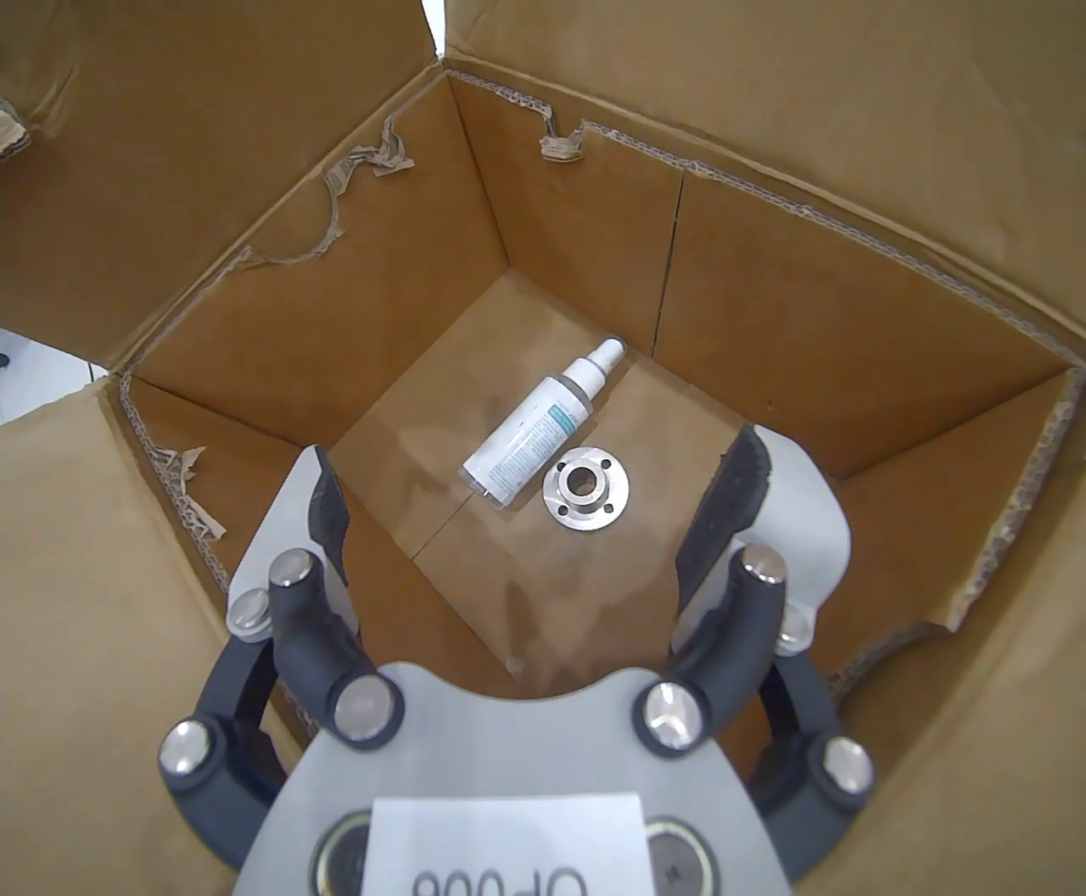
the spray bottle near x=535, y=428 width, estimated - 3.9 cm
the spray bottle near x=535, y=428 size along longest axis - 13.9 cm
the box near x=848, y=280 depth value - 13.9 cm
